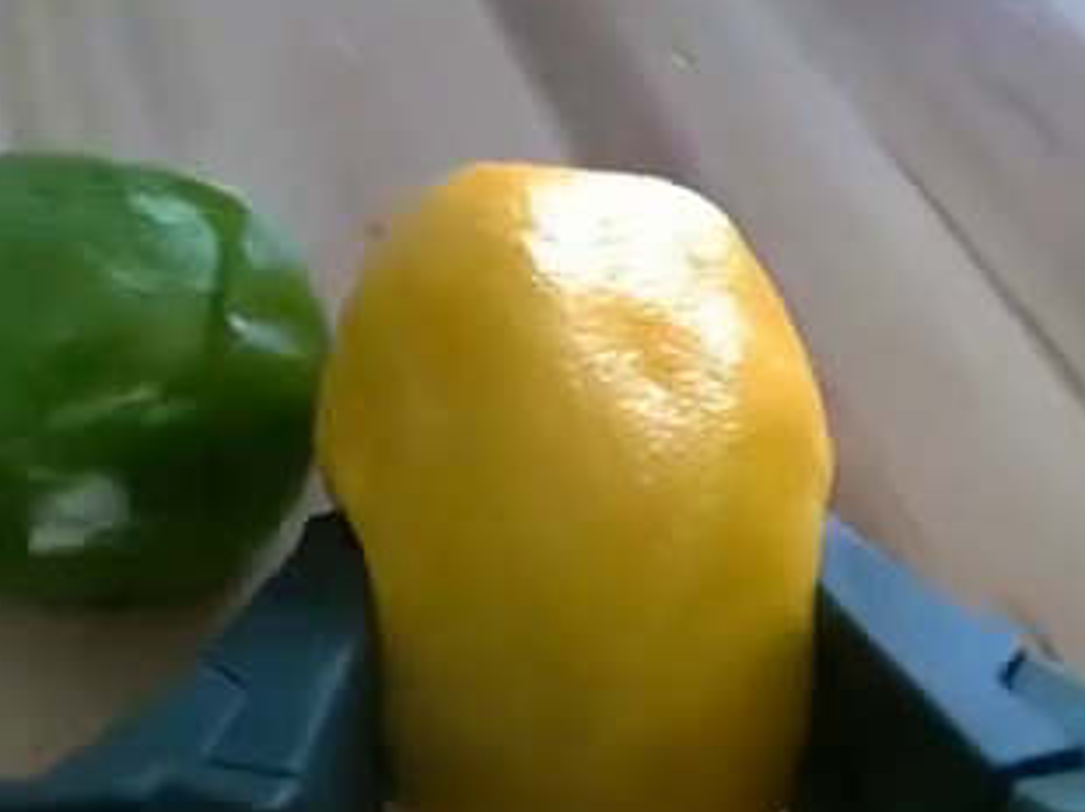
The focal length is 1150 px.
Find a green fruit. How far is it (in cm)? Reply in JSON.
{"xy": [61, 369], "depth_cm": 10.6}
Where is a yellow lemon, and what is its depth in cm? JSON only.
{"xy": [572, 509], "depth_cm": 8.1}
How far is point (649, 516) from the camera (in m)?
0.080
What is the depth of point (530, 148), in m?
0.170
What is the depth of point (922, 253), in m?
0.157
